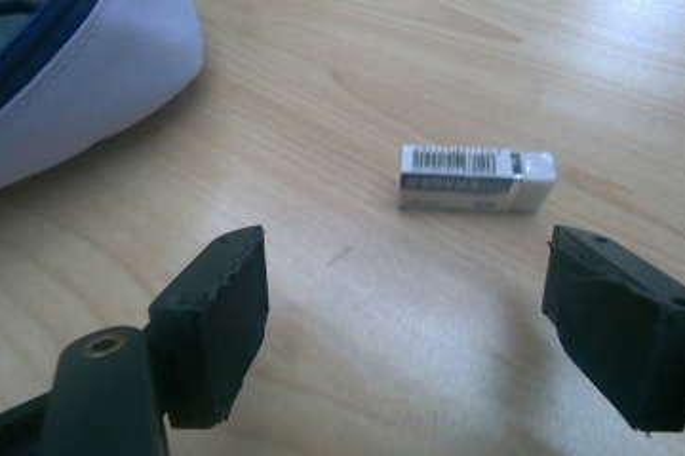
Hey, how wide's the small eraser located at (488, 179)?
1.9 cm.
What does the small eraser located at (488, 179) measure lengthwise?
4.2 cm.
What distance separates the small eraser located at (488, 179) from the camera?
11.3 cm.
